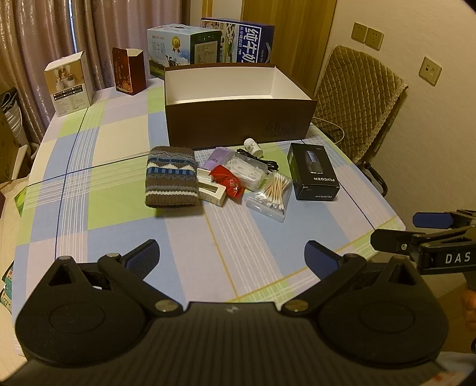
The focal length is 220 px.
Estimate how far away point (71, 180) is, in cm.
39.9
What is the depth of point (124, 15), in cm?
98.1
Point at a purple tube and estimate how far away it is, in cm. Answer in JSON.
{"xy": [220, 153], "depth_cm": 46.0}
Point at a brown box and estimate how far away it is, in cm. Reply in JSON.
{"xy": [220, 103], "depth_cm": 41.3}
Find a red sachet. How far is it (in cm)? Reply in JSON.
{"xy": [223, 177], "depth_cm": 38.4}
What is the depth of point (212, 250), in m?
0.333
